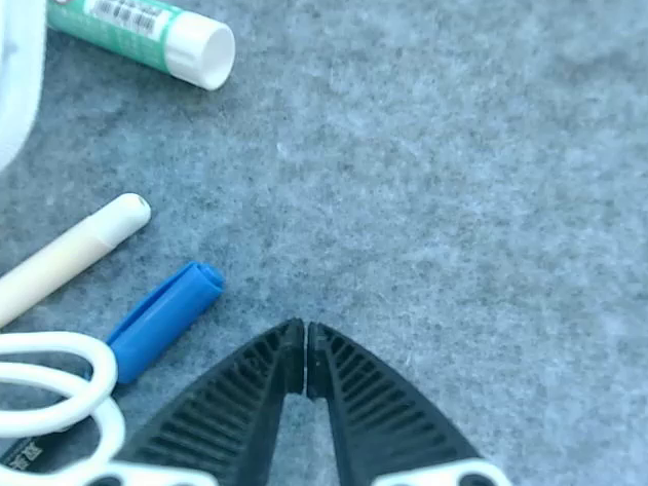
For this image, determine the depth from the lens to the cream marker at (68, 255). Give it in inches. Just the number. 5.6
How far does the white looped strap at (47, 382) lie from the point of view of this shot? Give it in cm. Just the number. 13.0
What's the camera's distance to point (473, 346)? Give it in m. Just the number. 0.133
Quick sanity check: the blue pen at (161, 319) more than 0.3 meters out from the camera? no
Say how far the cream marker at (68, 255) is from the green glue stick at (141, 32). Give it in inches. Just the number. 2.8
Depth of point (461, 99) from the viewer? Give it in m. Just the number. 0.145
